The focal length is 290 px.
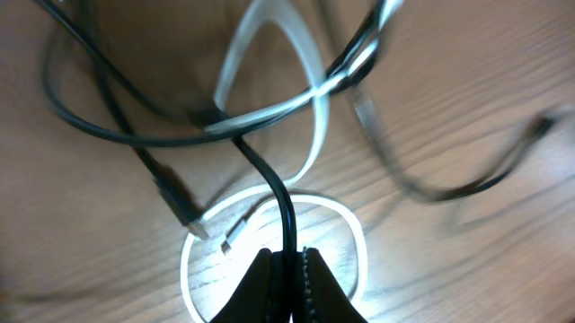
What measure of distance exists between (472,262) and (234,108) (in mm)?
222

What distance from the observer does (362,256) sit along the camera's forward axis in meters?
0.211

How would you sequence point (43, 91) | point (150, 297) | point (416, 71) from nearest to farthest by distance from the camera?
point (43, 91) < point (150, 297) < point (416, 71)

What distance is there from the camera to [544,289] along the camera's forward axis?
254 mm

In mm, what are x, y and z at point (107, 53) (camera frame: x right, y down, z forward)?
(-104, -62, 164)

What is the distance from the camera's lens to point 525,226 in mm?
244

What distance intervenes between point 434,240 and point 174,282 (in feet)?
0.622

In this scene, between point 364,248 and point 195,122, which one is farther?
point 364,248

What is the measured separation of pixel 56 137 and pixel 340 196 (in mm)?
175

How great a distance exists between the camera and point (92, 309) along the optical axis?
0.568 feet

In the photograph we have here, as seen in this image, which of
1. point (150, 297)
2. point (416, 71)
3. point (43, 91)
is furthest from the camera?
point (416, 71)

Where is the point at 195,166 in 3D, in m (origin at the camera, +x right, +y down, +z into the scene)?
(-0.058, 0.003, 0.180)

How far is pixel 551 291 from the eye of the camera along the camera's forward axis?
0.841 feet

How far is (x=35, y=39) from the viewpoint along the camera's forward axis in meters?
0.156

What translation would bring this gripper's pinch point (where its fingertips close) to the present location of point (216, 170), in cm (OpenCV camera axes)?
(-4.5, -2.8, 8.8)

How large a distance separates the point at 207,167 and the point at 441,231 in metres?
0.182

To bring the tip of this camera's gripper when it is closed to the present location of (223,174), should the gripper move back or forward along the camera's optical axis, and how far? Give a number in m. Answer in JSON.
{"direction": "forward", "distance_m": 0.089}

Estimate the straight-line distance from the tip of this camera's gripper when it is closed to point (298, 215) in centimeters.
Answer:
10.3

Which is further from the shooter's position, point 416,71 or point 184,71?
point 416,71

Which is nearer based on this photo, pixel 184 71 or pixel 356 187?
pixel 184 71

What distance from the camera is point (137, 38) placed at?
0.549 feet

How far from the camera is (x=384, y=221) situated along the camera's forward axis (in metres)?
0.213

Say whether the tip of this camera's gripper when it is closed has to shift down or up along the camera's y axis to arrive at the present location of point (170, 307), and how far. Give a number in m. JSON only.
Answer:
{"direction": "down", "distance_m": 0.059}

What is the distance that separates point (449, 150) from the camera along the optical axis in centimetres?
22.1

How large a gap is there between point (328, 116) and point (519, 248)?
8.03 inches

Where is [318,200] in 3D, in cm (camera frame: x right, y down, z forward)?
(2.0, 2.7, 20.1)

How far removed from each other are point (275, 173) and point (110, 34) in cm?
12.4
